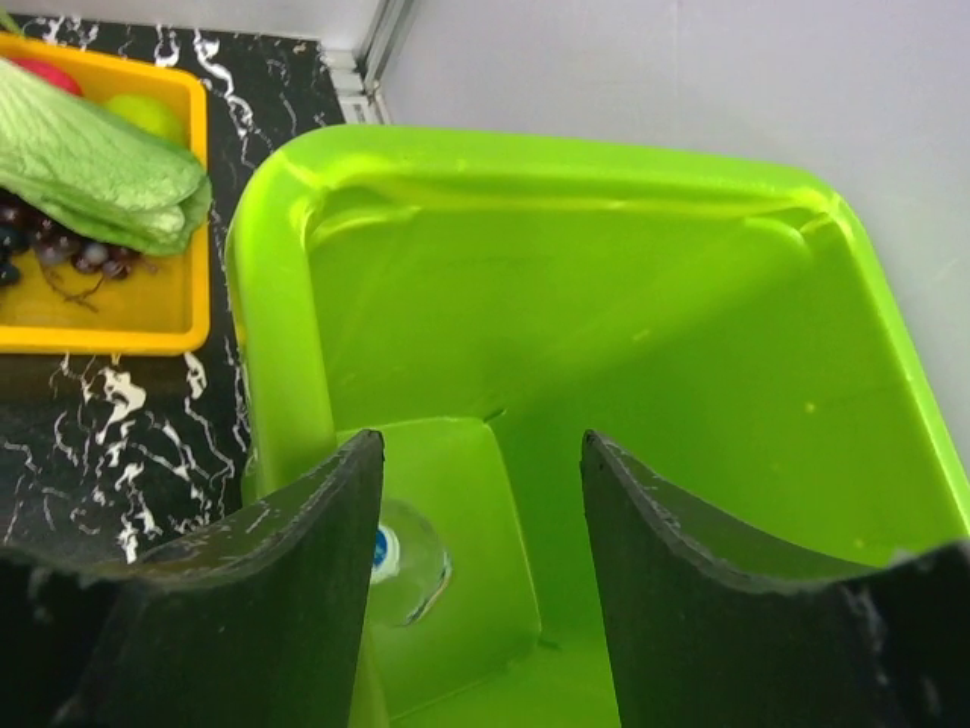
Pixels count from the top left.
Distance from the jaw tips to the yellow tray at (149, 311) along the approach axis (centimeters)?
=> 26.5 centimeters
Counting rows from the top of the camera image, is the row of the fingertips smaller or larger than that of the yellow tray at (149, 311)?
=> Larger
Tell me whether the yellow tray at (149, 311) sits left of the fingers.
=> Yes
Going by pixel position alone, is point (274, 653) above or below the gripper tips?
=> Below
